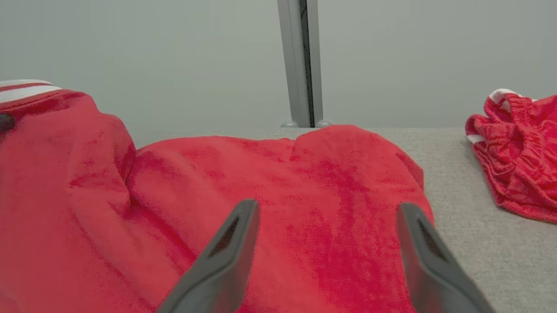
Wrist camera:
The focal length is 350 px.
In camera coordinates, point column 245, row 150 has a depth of 31.9 cm.
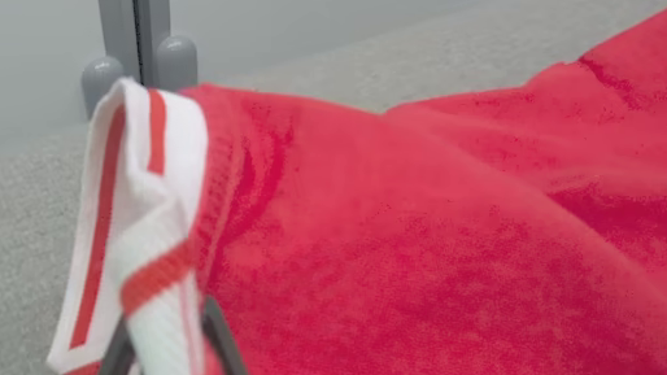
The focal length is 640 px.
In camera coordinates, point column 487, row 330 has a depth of 13.9 cm.
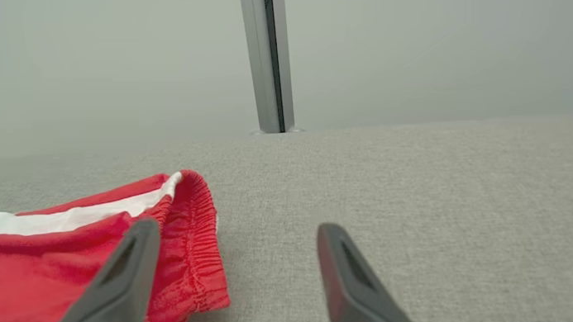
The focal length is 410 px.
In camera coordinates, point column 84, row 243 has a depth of 23.0 cm.
